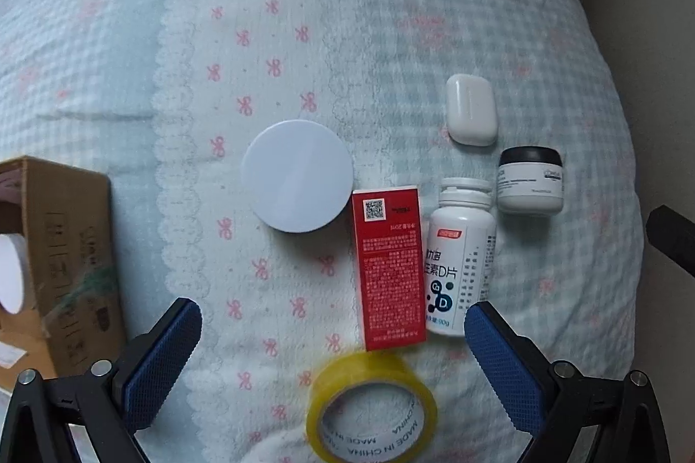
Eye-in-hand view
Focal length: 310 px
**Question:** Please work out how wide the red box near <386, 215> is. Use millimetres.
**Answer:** 40 millimeters

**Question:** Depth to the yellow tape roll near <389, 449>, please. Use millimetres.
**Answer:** 188 millimeters

